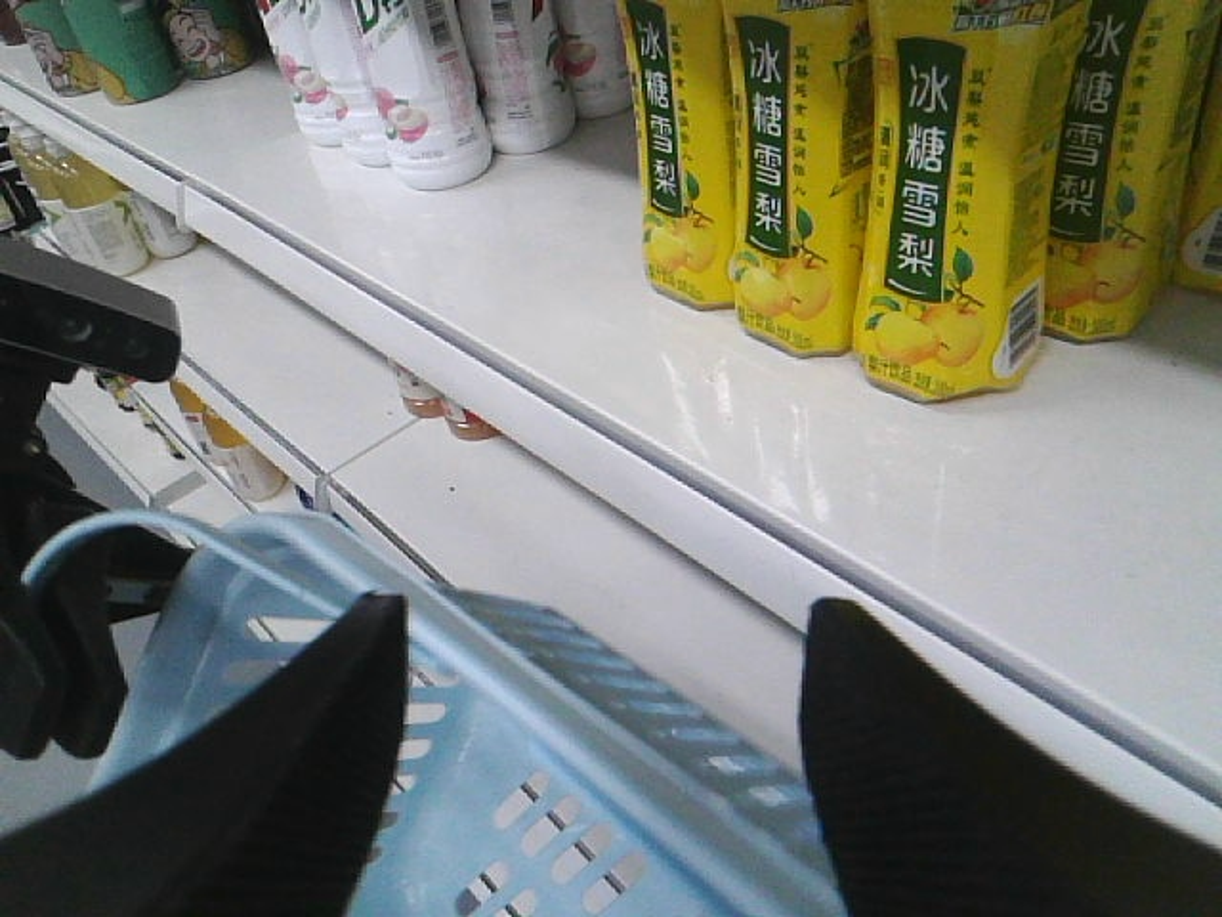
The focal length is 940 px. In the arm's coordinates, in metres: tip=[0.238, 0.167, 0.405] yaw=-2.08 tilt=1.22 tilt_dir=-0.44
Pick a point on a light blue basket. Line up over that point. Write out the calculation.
Light blue basket: at (566, 736)
Where the gripper would land: below the picture
Gap right in the picture ≈ -0.021 m
Gap up in the picture ≈ 0.029 m
Picture right, in the arm's axes = (cos(yaw), sin(yaw)) = (cos(-2.08), sin(-2.08)) = (-0.487, -0.873)
Picture up, in the arm's axes = (-sin(yaw), cos(yaw)) = (0.873, -0.487)
Move = gap right * picture right + gap up * picture up = -0.021 * (-0.487, -0.873) + 0.029 * (0.873, -0.487) = (0.036, 0.004) m
New position = tip + move = (0.238, 0.167) + (0.036, 0.004) = (0.274, 0.171) m
Distance to move = sqrt(0.036^2 + 0.004^2) = 0.036 m
Lined up to begin with (within 0.02 m)? 0.036 >= 0.02, so no
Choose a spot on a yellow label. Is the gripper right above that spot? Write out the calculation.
Yellow label: at (799, 56)
Where the gripper would land: below the picture
Gap right in the picture ≈ 0.061 m
Gap up in the picture ≈ 0.250 m
Picture right, in the arm's axes = (cos(yaw), sin(yaw)) = (cos(-2.08), sin(-2.08)) = (-0.487, -0.873)
Picture up, in the arm's axes = (-sin(yaw), cos(yaw)) = (0.873, -0.487)
Move = gap right * picture right + gap up * picture up = 0.061 * (-0.487, -0.873) + 0.250 * (0.873, -0.487) = (0.189, -0.175) m
New position = tip + move = (0.238, 0.167) + (0.189, -0.175) = (0.427, -0.008) m
Distance to move = sqrt(0.189^2 + (-0.175)^2) = 0.258 m
Lined up (within 0.02 m)? 0.258 >= 0.02, so no
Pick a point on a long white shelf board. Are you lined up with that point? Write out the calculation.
Long white shelf board: at (1037, 524)
Where the gripper would land: below the picture
Gap right in the picture ≈ 0.120 m
Gap up in the picture ≈ 0.147 m
Picture right, in the arm's axes = (cos(yaw), sin(yaw)) = (cos(-2.08), sin(-2.08)) = (-0.487, -0.873)
Picture up, in the arm's axes = (-sin(yaw), cos(yaw)) = (0.873, -0.487)
Move = gap right * picture right + gap up * picture up = 0.120 * (-0.487, -0.873) + 0.147 * (0.873, -0.487) = (0.070, -0.176) m
New position = tip + move = (0.238, 0.167) + (0.070, -0.176) = (0.308, -0.009) m
Distance to move = sqrt(0.070^2 + (-0.176)^2) = 0.189 m
Lined up (within 0.02 m)? 0.189 >= 0.02, so no
